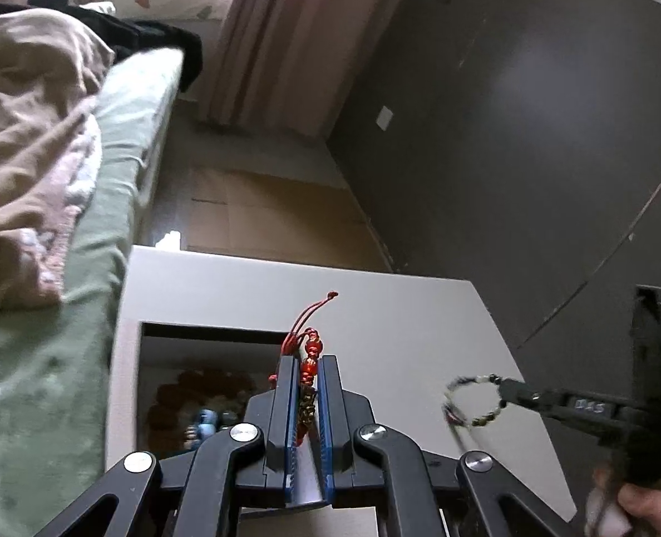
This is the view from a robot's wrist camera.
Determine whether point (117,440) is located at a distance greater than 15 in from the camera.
no
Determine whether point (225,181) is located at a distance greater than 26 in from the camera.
yes
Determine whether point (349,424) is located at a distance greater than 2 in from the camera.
yes
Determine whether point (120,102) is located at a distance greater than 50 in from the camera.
no
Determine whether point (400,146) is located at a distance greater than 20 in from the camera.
yes
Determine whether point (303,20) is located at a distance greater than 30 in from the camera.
yes
